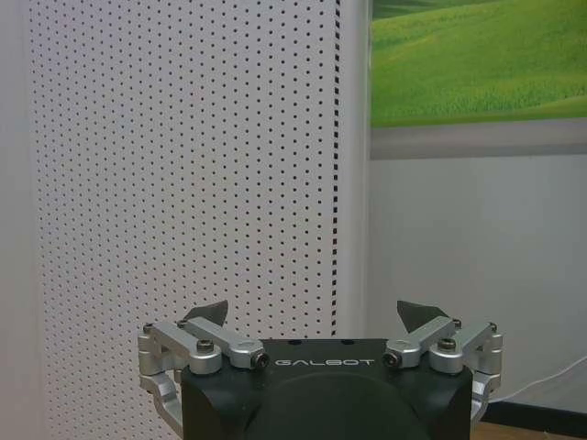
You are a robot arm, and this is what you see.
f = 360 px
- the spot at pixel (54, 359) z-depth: 617mm.
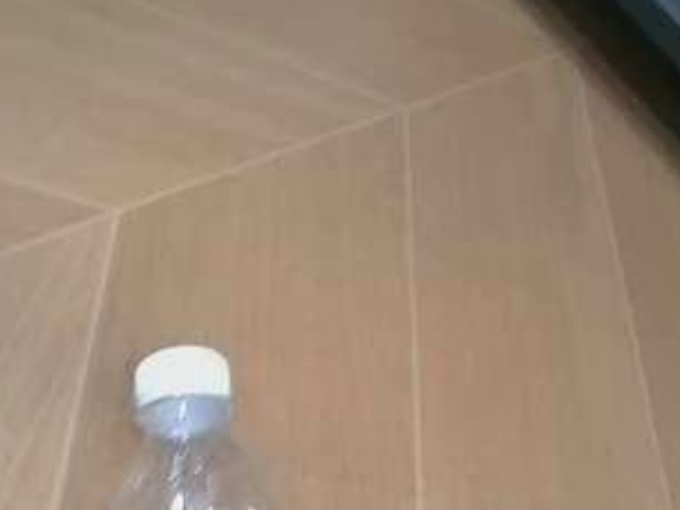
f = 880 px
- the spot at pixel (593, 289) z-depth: 489mm.
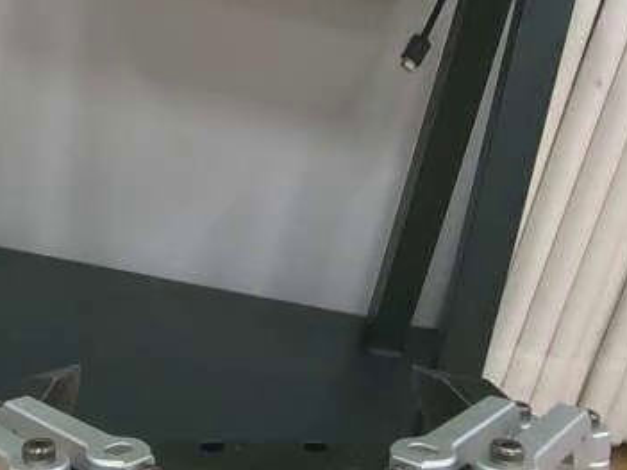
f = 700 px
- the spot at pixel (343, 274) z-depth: 933mm.
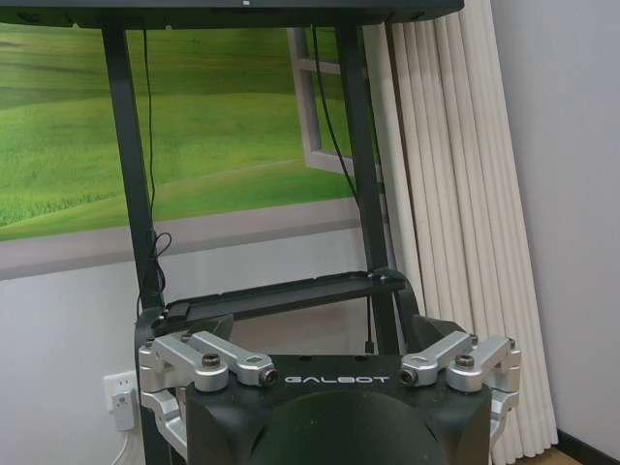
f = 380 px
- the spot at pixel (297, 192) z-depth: 1007mm.
